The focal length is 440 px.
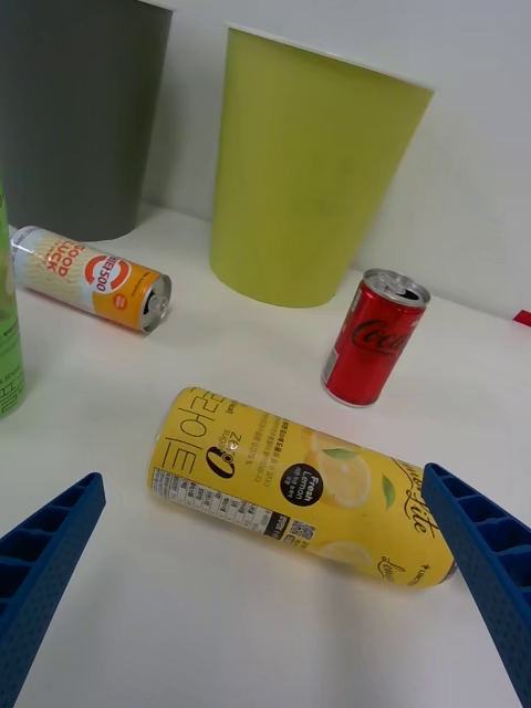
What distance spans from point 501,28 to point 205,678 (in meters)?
0.59

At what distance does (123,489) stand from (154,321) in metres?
0.17

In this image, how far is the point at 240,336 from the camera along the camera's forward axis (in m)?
0.41

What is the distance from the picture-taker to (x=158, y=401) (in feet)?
1.03

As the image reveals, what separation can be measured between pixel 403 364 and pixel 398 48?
0.34 m

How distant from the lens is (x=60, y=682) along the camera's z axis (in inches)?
6.96

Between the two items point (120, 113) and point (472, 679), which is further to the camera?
point (120, 113)

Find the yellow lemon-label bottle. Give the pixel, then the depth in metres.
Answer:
(298, 486), 0.215 metres

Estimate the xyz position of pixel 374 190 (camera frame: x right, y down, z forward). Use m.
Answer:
(0.104, -0.155, 0.408)

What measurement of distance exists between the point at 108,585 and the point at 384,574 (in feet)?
0.45

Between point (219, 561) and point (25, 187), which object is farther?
point (25, 187)

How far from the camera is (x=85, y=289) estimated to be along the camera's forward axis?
349 millimetres

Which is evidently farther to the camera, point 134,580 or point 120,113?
point 120,113

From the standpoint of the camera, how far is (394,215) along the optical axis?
0.56 metres

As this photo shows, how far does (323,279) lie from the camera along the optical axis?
46.2cm

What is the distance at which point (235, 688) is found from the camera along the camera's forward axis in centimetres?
18.9

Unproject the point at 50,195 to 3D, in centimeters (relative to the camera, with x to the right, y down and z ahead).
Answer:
(-21.7, -16.2, 43.6)

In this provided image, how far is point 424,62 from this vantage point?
1.515 ft
